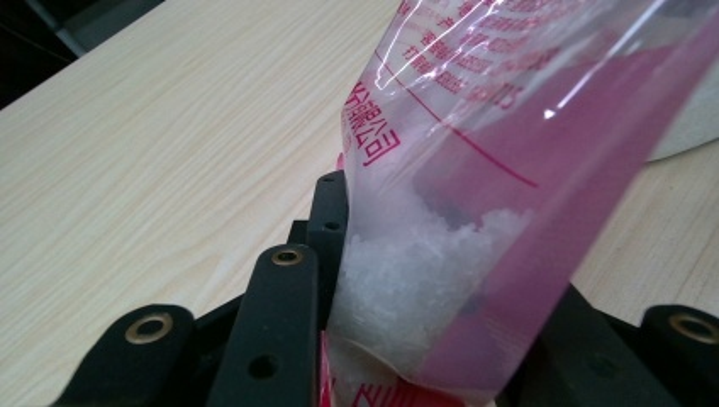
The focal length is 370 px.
Find the real distance, not the image one, between the surface at (129, 190) and the surface at (307, 253). Give it in inches.
8.2 inches.
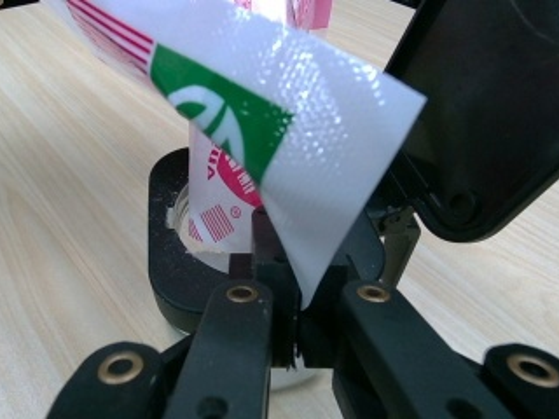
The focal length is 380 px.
Find the real distance, not the image one, between the surface at (483, 112) and the surface at (448, 116). Give it in inches.
0.5 inches.
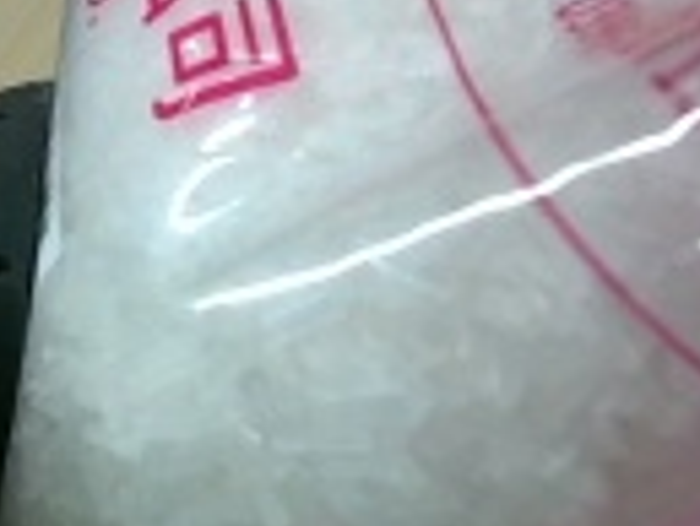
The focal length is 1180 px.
Find the real distance, not the image one, between the surface at (263, 523) and the surface at (485, 452). Give it in inches.
0.5 inches.
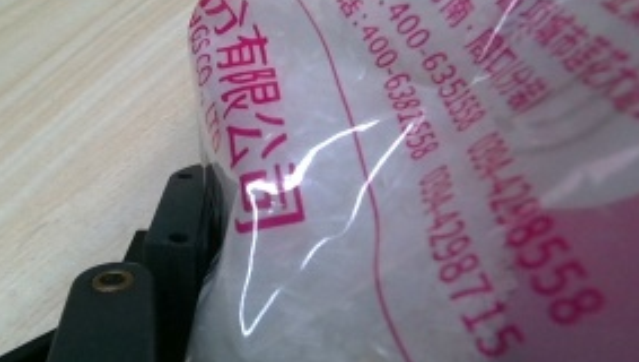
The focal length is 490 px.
Find the real distance, not the image one, between the surface at (21, 10) and the surface at (177, 342). Give it in inches.
5.7 inches.
